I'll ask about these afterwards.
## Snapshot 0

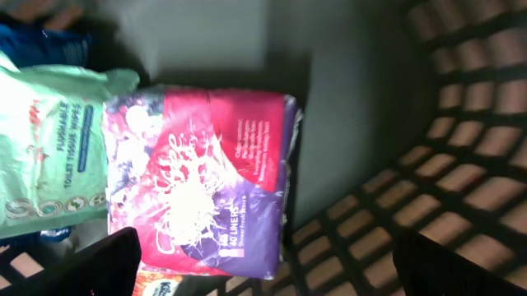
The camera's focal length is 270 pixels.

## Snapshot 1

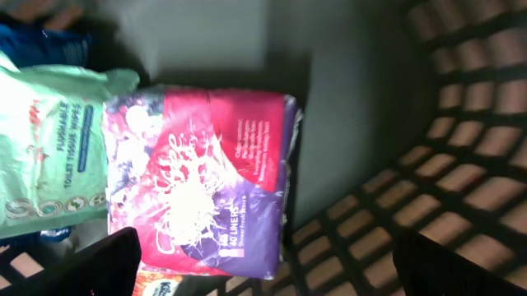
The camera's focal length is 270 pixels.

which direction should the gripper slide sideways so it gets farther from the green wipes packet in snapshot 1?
Right
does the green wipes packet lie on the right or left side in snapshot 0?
Left
